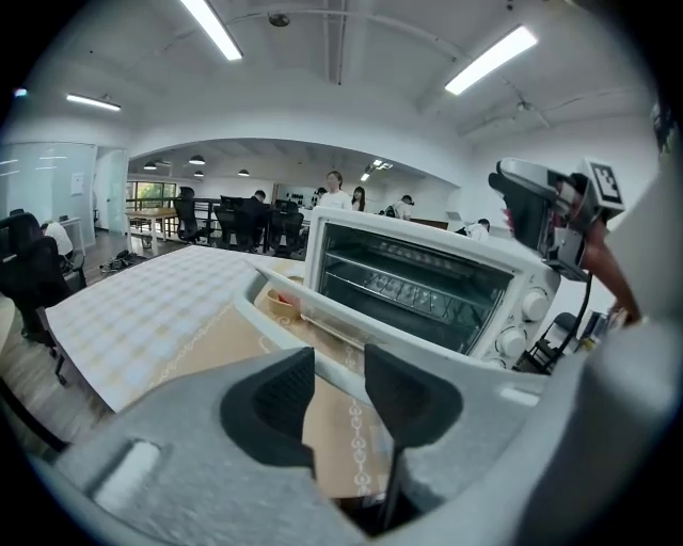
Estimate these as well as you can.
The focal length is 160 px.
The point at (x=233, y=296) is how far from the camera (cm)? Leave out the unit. 41.6
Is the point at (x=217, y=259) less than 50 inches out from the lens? yep
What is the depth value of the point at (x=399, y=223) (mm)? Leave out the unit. 220
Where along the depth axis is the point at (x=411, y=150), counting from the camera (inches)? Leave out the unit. 90.6
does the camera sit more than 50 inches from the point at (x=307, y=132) yep
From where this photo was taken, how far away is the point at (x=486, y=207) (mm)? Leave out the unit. 2103
